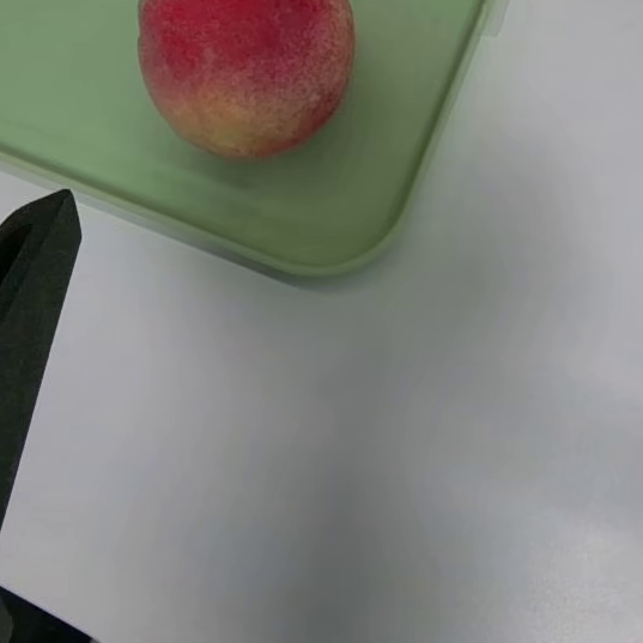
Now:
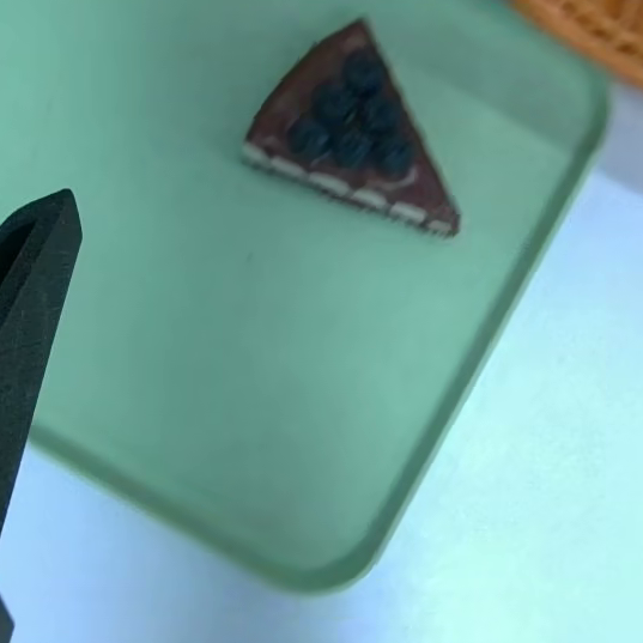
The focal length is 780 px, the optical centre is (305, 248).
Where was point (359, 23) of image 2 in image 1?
out of view
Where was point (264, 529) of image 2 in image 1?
[274, 220]
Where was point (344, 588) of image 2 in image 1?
[369, 265]
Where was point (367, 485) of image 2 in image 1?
[387, 152]
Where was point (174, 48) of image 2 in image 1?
out of view
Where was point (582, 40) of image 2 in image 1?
out of view
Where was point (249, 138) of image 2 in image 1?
out of view
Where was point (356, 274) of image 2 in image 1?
out of view
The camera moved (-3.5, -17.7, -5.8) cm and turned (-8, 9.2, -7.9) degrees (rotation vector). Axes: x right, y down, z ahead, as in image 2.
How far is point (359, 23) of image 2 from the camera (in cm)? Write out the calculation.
In image 1: out of view, so can't triangulate
Depth by eye ~ 30.8 cm
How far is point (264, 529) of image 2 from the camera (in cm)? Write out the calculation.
In image 1: (274, 220)
Lens distortion: small
Corrected for the turn = (274, 220) rotated by (8, -9.2, 7.9) degrees = (157, 95)
Shift in y = 95 - 529 = -434 px
Pixels from centre = 95 - 248 = -153 px
Depth = (focal length * move down - pixels from centre * move ahead) / shift = (780 * (-17.7) - (-153) * (-5.8)) / (-434) = (-13806 - 887.4) / (-434) = -14693.4 / (-434) = 33.9 cm
